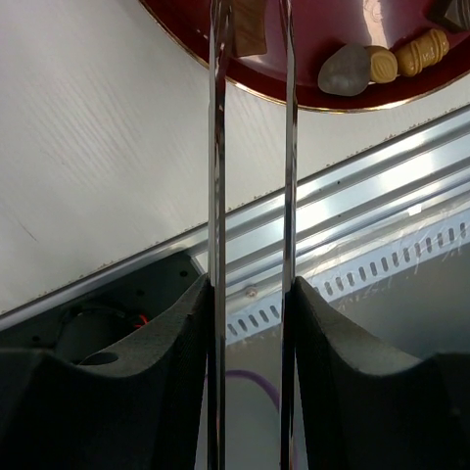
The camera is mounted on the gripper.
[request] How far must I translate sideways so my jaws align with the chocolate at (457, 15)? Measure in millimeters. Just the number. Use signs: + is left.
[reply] -126
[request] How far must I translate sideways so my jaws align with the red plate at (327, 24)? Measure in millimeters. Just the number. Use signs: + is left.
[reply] -47
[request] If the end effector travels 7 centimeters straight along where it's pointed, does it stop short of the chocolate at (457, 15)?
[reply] Yep.
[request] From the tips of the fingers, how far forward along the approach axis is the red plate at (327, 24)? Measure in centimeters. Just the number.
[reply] 17.1
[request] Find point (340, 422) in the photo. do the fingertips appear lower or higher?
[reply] Higher.
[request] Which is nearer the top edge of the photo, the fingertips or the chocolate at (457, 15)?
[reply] The chocolate at (457, 15).
